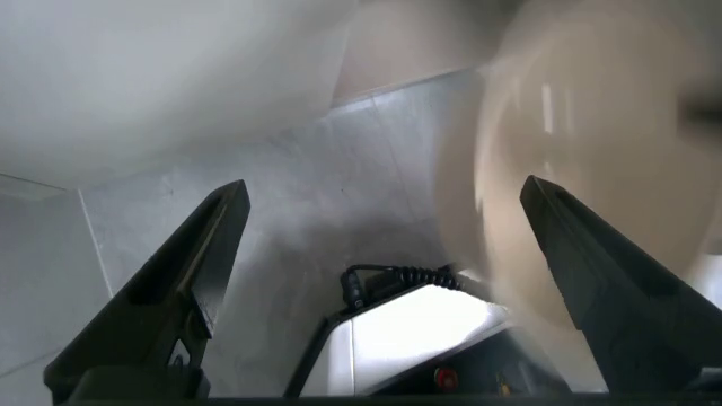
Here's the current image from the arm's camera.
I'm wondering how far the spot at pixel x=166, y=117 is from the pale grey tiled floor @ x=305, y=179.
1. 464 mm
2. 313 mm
2
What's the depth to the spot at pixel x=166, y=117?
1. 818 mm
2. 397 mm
2
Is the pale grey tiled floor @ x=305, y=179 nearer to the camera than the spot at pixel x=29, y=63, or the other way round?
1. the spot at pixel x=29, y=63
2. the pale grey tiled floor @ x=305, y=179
1
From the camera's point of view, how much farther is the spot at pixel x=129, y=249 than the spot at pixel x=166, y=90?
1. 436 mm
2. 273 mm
2
